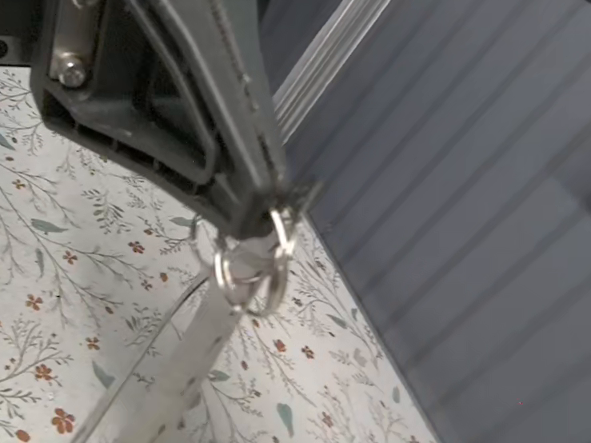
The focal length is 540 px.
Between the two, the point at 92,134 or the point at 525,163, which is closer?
the point at 92,134

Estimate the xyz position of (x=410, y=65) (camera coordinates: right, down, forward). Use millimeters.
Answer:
(163, -216, 802)

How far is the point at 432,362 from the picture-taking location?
0.71 metres

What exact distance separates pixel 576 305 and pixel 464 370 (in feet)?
0.47

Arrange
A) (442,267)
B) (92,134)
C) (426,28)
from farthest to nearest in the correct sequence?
(426,28) > (442,267) > (92,134)

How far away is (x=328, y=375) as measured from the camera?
23.29 inches

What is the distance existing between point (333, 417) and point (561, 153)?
377mm

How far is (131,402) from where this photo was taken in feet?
1.32

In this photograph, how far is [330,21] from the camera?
0.86 metres

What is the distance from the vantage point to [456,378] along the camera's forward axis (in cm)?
68.7

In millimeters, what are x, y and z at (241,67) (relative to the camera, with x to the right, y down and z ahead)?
(-12, -30, 111)

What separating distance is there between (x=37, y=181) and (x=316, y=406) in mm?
339

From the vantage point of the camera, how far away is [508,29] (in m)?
0.71

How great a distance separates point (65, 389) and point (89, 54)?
1.003ft

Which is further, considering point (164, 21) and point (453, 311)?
point (453, 311)

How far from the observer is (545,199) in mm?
650

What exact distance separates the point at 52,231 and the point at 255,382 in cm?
22.6

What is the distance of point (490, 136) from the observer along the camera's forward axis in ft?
2.31

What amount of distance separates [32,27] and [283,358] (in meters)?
0.46

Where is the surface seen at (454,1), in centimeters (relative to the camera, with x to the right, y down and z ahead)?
(21.7, -29.1, 77.0)

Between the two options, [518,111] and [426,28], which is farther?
[426,28]

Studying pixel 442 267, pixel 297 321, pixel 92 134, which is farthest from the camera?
pixel 442 267

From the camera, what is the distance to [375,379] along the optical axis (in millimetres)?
650
